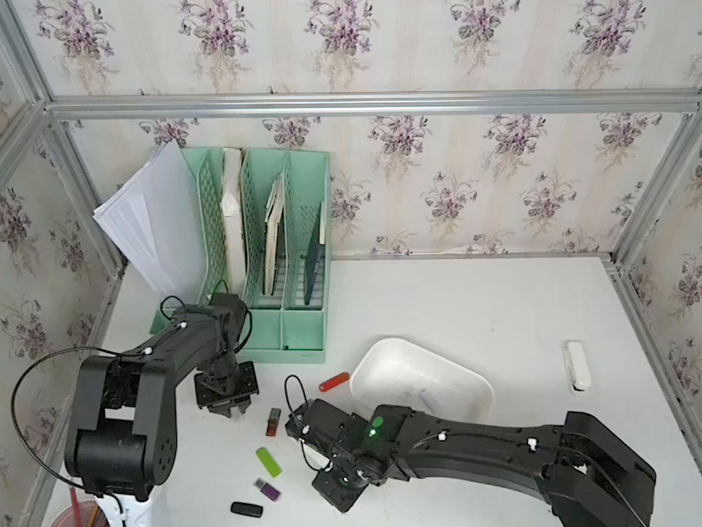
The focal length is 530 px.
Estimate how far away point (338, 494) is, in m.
0.75
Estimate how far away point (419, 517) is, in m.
0.86
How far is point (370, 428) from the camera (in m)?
0.63
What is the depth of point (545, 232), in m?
1.24
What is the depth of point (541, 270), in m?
1.23
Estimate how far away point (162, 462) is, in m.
0.54
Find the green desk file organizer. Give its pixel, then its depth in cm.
(263, 240), 102.8 cm
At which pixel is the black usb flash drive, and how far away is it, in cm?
(255, 511), 86.2 cm
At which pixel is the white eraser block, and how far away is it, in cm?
(578, 363), 101.0 cm
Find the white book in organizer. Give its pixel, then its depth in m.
(232, 245), 1.009 m
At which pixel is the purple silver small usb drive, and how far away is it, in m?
(269, 490), 0.885 m
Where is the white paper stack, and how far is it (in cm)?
(170, 244), 99.2 cm
